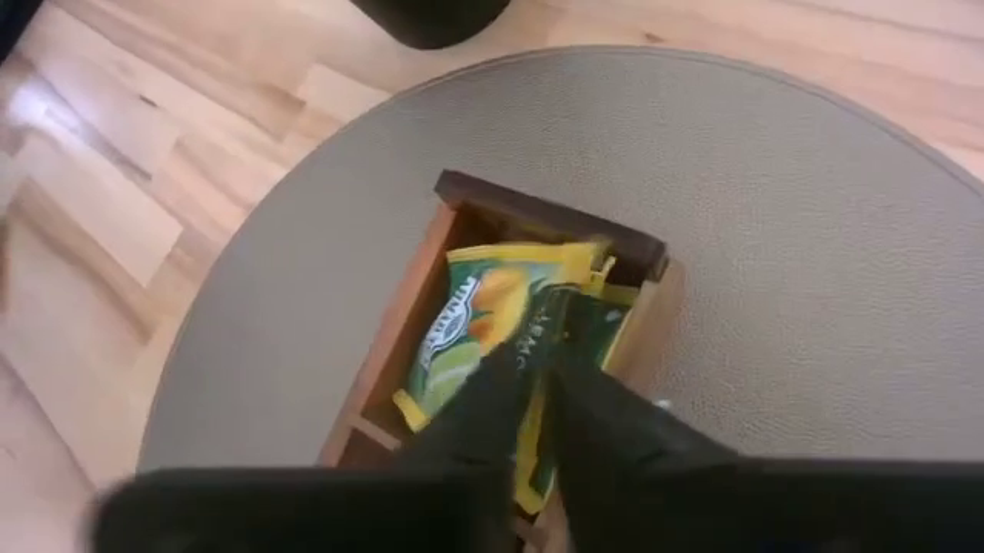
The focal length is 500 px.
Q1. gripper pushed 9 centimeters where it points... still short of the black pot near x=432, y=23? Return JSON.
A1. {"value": true}

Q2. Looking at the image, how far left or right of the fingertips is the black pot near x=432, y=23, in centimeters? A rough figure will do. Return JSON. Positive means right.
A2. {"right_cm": -4}

